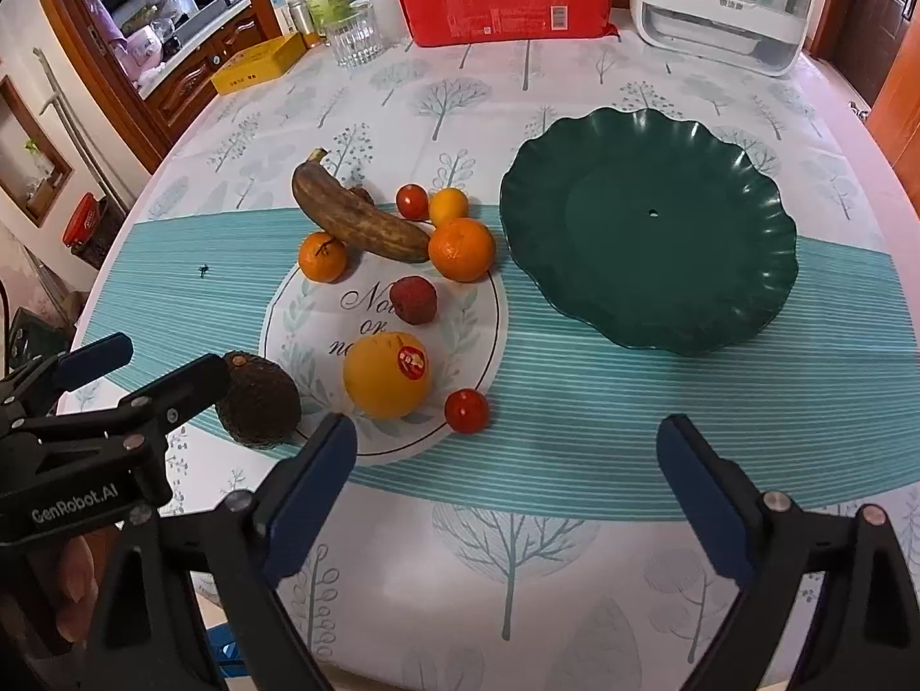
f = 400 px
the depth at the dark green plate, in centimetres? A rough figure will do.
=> About 29 centimeters from the camera.
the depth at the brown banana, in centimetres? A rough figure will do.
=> About 27 centimeters from the camera.
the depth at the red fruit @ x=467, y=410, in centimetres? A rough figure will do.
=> About 22 centimeters from the camera.
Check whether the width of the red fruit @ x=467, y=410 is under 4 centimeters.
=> Yes
